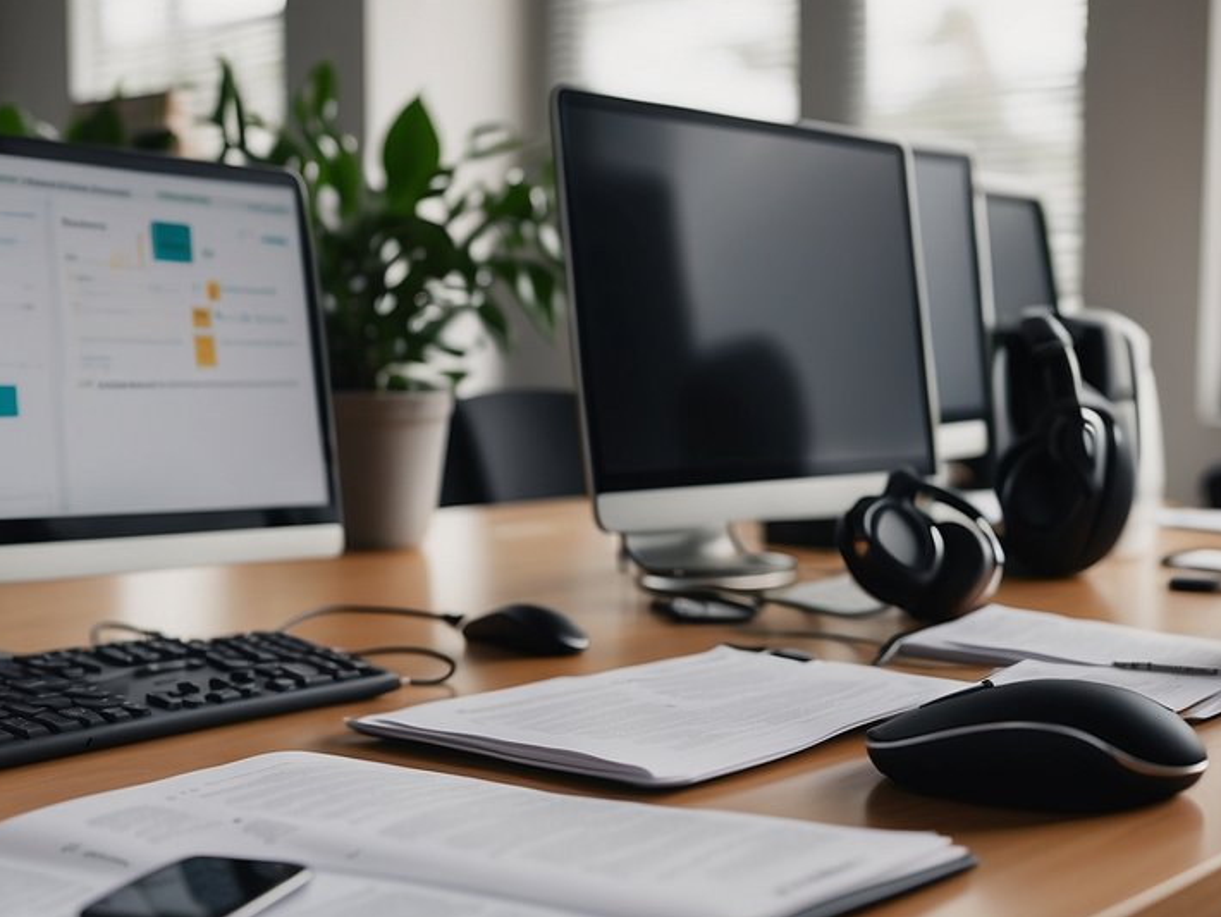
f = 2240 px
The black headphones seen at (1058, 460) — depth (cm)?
~152 centimeters
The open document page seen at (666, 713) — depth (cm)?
~102 centimeters
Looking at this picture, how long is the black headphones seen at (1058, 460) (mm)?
~178 millimeters
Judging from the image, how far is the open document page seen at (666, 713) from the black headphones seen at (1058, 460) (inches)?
~24 inches
